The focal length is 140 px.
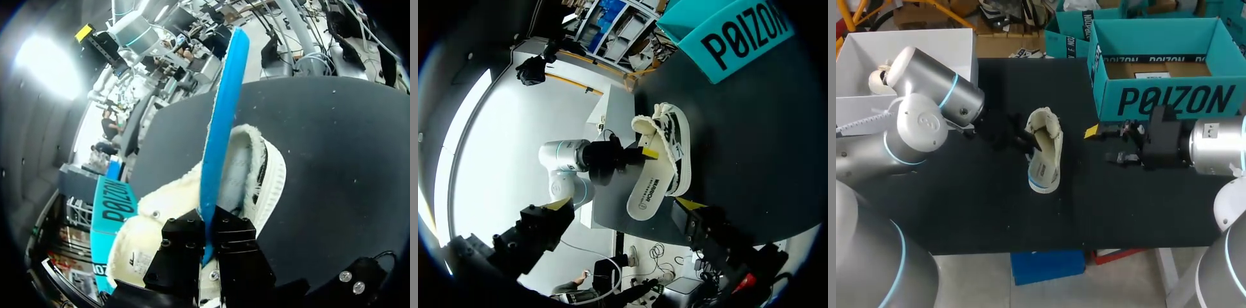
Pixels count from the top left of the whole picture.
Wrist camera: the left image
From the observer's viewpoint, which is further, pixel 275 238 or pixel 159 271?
pixel 275 238

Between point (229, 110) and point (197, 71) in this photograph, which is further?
point (197, 71)

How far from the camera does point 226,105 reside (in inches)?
2.64

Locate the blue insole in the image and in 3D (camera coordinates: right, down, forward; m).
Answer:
(220, 122), at (0.008, -0.016, 0.069)

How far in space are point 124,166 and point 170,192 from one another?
4.168ft

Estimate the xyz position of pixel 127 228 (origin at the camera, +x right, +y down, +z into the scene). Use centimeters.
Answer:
(-7.8, 7.4, 10.8)

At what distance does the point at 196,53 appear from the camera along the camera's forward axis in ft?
7.841

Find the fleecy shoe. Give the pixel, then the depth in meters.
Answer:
(263,174), 0.108 meters

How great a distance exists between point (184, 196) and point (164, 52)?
2.203 meters

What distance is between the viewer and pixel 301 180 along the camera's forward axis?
0.379ft

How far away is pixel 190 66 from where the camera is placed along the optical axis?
161.2cm

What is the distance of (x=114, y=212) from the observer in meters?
0.279

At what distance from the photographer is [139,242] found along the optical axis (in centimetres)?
10.3

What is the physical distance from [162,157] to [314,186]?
13.89 inches

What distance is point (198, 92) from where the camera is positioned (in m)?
1.891

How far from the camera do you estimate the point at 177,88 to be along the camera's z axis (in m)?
2.975

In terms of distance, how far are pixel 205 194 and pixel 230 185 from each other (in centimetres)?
7.9

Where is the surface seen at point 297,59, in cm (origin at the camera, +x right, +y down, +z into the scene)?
(79.8, -84.1, 78.0)

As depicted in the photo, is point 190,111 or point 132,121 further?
point 132,121
